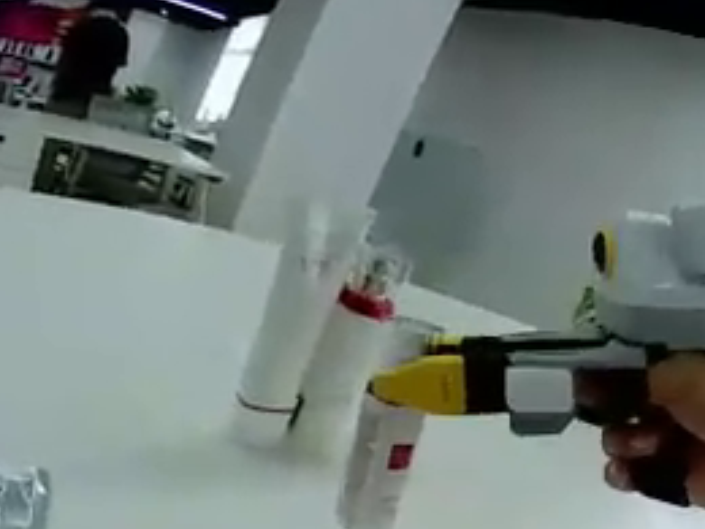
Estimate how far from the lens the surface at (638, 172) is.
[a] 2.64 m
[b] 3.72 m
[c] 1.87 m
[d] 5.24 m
a

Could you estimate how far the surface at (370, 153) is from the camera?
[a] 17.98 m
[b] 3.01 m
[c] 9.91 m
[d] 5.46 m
b

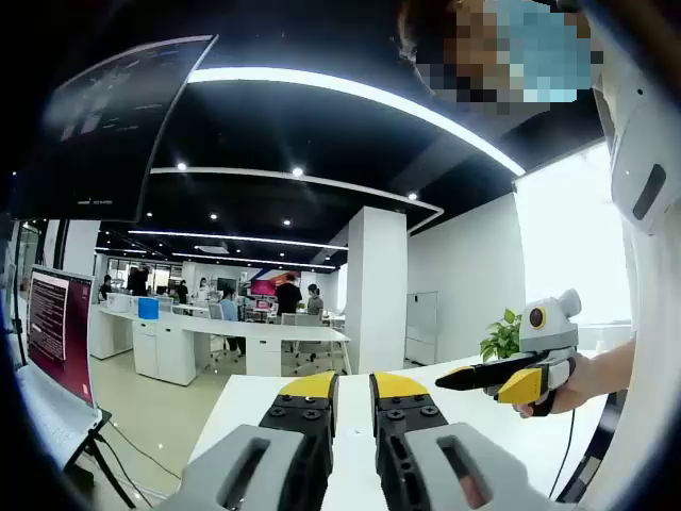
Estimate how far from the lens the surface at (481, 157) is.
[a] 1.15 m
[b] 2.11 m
b

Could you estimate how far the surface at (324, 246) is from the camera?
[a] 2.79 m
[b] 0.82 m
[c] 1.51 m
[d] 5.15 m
d

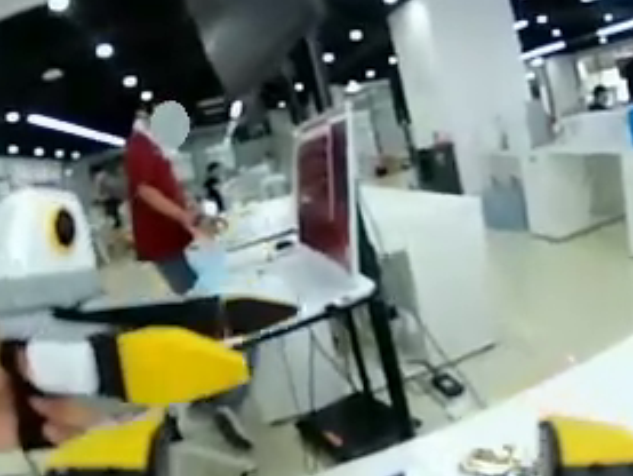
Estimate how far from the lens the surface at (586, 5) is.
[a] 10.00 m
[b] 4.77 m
b

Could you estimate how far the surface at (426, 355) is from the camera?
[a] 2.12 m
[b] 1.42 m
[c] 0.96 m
a

